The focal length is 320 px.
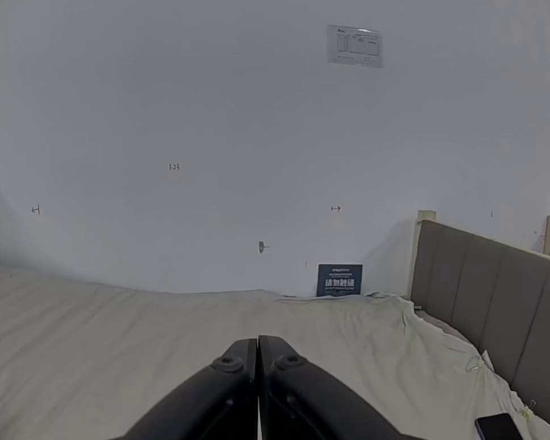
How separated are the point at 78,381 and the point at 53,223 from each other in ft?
2.836

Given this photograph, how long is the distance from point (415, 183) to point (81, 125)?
135.6cm

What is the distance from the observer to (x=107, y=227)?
1166 millimetres

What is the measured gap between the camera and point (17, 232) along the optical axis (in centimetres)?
114.9

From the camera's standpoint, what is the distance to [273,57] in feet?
3.624

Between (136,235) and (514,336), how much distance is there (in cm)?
124.3

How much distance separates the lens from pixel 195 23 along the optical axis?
1067 mm

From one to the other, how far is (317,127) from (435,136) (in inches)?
19.40

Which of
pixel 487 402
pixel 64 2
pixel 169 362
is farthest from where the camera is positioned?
pixel 64 2

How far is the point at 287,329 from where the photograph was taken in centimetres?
89.4

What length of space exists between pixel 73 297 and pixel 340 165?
107.7 centimetres

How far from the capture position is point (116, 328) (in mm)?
804

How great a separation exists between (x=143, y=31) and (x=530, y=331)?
1.531 meters

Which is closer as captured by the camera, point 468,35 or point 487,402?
point 487,402

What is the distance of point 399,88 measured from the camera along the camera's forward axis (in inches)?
45.00

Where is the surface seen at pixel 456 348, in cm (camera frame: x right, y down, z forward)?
(46.2, 33.2, 70.5)

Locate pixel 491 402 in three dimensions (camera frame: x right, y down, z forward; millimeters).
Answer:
(443, 379, 499)

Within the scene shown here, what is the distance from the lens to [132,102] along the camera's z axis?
1.101m

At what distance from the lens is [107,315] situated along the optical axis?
2.874ft

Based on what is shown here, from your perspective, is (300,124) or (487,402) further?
(300,124)

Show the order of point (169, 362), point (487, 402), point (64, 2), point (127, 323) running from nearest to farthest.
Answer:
1. point (487, 402)
2. point (169, 362)
3. point (127, 323)
4. point (64, 2)

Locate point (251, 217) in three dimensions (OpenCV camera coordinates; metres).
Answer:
(-0.088, -0.008, 1.189)

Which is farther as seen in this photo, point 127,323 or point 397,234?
point 397,234
